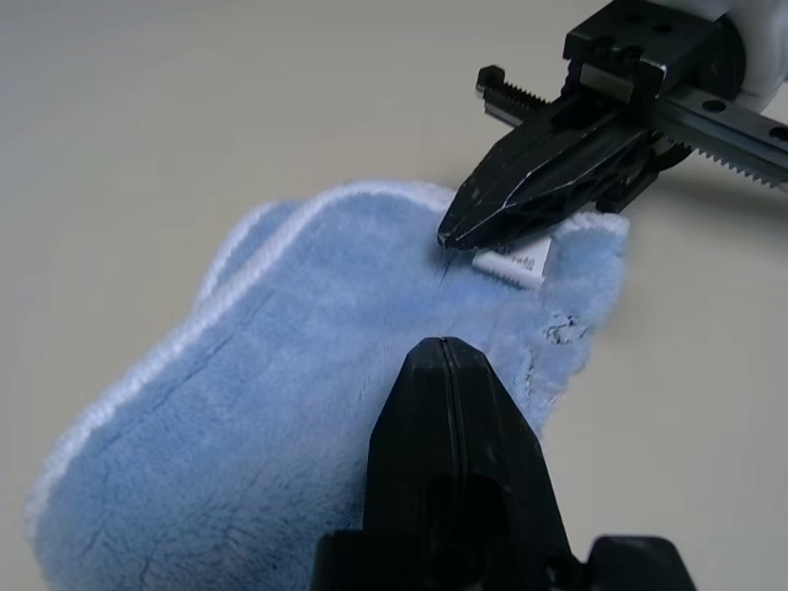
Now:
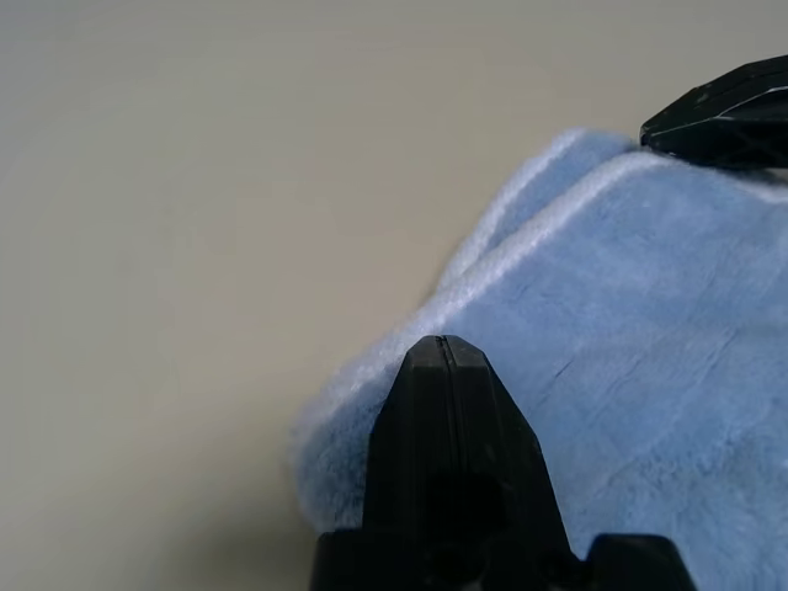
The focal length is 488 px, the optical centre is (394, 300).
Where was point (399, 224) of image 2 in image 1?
[142, 328]
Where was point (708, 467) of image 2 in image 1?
hidden
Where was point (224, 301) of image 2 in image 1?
out of view
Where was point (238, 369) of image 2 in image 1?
out of view
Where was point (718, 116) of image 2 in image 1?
moved
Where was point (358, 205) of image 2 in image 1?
[99, 319]
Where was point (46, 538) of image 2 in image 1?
out of view
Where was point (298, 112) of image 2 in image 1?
[26, 238]
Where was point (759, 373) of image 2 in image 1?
hidden
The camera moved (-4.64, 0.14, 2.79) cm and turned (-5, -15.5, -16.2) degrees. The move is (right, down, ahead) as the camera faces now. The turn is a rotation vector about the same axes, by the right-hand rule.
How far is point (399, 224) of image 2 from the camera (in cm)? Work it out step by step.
Match in image 1: (142, 328)
Lens distortion: small
Without the rotation = (142, 328) rotated by (5, 15.5, 16.2) degrees = (297, 238)
Shift in x = 297 - 399 = -102 px
Pixels from centre = 297 - 394 = -97 px
Depth = (focal length × move right - pixels from centre × move ahead) / shift = (488 × (-4.64) - (-97) × 2.79) / (-102) = (-2264.32 - (-270.63)) / (-102) = -1993.69 / (-102) = 19.5 cm
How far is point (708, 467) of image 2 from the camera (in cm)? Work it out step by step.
Match in image 1: hidden, so can't triangulate
Depth by eye ≈ 11.4 cm
